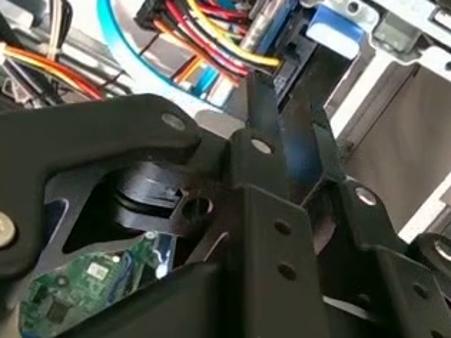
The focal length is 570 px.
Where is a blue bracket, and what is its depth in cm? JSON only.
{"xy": [332, 30], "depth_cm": 17.1}
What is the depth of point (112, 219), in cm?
10.7
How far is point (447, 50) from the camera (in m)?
0.17
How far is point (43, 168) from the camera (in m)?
0.08
